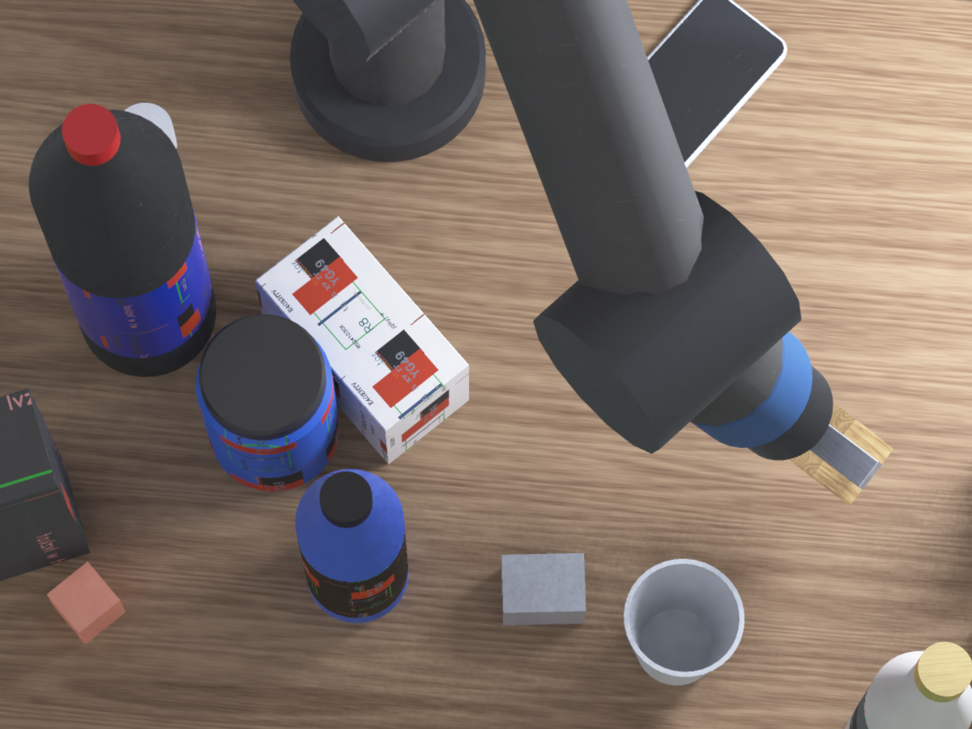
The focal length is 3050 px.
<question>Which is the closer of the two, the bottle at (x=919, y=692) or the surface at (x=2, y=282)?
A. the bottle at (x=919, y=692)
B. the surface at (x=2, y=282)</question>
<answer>A</answer>
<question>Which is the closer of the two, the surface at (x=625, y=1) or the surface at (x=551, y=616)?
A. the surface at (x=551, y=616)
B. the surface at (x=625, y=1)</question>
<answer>B</answer>
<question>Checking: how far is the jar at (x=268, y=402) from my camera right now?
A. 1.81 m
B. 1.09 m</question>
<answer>A</answer>
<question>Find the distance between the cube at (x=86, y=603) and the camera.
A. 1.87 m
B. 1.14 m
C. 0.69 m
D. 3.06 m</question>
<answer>A</answer>
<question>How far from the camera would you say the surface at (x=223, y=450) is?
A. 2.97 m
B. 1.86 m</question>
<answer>B</answer>
